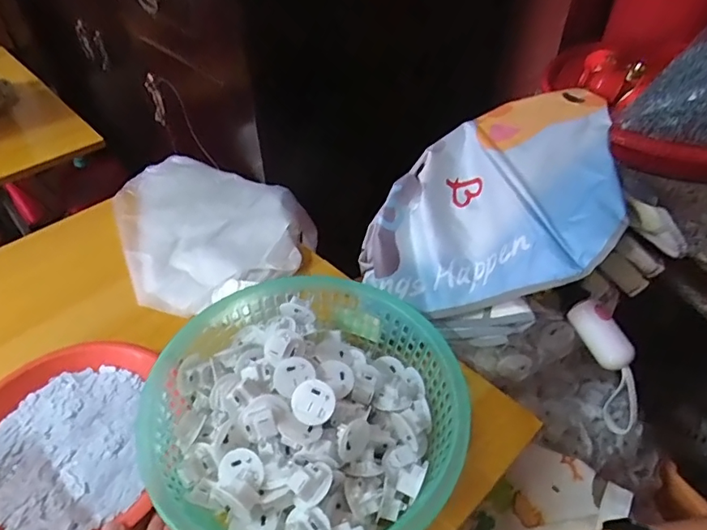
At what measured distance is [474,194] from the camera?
0.496 meters

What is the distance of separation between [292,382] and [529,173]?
0.273 m

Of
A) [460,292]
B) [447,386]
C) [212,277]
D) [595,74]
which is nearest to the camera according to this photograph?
[447,386]

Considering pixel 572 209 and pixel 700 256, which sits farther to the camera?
pixel 700 256

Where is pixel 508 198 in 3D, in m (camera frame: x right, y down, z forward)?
(0.140, -0.060, 0.463)

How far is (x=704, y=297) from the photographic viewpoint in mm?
572

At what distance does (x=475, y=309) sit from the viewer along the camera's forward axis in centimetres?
46.4

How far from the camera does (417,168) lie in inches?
20.64

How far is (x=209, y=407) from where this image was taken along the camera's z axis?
410 millimetres

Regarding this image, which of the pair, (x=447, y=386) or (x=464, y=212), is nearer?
(x=447, y=386)

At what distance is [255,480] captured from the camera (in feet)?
1.172

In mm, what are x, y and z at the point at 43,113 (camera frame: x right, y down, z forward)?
(-670, -328, 1108)

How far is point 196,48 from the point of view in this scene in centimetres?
68.8

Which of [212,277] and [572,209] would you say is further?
[212,277]

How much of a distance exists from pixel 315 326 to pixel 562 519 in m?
0.304

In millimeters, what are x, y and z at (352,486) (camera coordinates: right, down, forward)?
(-1, 160, 370)

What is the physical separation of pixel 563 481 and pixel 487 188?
11.92 inches

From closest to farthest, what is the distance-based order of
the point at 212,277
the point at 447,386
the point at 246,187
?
the point at 447,386
the point at 212,277
the point at 246,187

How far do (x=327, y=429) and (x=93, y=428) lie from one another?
212 millimetres

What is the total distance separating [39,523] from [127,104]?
42.09 inches

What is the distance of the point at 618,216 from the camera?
0.419 m

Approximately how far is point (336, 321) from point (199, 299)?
163 mm

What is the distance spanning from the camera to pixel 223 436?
0.376 meters
